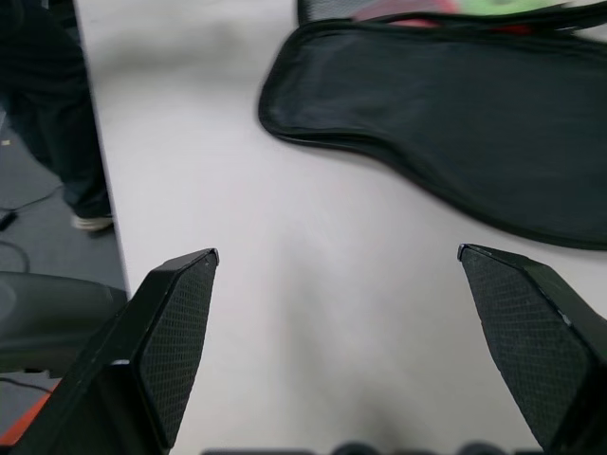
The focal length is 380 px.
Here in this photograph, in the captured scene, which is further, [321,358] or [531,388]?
[321,358]

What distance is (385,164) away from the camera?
0.664 ft

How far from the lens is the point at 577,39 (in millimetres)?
249

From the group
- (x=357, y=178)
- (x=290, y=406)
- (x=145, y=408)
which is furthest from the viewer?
(x=357, y=178)

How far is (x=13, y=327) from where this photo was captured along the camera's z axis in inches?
13.57

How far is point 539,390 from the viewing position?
7.0 centimetres

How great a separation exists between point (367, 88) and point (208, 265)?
0.595 ft

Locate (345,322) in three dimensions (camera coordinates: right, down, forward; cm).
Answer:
(1.9, 3.9, 15.3)

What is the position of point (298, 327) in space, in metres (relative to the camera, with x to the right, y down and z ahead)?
(0.000, 0.041, 0.153)

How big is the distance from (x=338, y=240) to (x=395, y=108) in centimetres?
9.7

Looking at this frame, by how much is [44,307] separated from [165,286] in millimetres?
384

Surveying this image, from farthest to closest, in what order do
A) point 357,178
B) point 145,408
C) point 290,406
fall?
point 357,178 > point 290,406 > point 145,408

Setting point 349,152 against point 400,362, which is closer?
point 400,362

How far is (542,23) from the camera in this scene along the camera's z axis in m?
0.25

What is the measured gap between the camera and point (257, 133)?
226 millimetres

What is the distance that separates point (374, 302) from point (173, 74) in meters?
0.22

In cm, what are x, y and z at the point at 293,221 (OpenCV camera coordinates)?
(-0.3, -0.3, 18.5)

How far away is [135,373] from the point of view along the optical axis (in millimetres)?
58

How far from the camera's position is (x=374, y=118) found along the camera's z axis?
0.22 metres

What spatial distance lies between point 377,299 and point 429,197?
62mm

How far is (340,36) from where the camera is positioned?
275 mm

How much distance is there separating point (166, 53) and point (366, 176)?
200 millimetres
